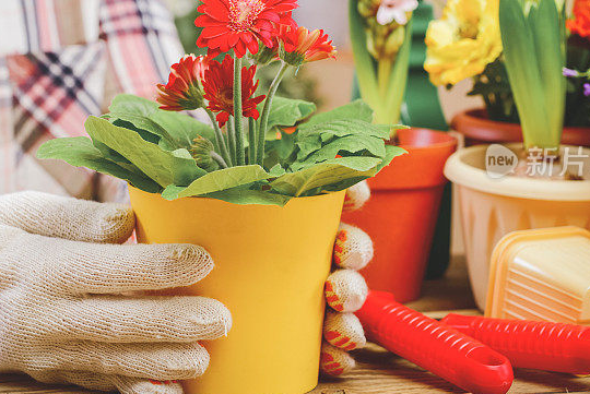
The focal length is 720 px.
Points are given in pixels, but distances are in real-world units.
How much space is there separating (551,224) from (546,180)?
0.04m

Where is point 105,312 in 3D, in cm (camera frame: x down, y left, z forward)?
(7, 12, 47)

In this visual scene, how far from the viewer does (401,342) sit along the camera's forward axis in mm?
548

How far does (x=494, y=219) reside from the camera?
66 centimetres

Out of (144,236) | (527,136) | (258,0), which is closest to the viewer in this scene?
(258,0)

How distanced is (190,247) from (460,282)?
41 centimetres

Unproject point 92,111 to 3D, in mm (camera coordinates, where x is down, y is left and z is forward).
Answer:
(-112, 267, 942)

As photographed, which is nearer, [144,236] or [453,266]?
[144,236]

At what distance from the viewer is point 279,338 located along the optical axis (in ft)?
1.61

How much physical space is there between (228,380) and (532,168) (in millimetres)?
358

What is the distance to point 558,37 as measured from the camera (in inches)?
25.3

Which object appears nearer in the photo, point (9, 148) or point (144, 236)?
point (144, 236)

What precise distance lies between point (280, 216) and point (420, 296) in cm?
32

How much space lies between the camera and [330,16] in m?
1.62

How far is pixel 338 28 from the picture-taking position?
1.64 m

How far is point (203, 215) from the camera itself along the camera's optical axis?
456 millimetres

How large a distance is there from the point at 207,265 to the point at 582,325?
287 mm

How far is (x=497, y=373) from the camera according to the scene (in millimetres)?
492

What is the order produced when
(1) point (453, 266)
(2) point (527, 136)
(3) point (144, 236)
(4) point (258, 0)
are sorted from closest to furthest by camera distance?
(4) point (258, 0), (3) point (144, 236), (2) point (527, 136), (1) point (453, 266)

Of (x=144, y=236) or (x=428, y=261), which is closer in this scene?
(x=144, y=236)

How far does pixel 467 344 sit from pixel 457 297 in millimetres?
227

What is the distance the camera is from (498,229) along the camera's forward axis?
0.67m

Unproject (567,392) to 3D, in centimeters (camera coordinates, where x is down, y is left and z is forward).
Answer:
(14, -20, 52)
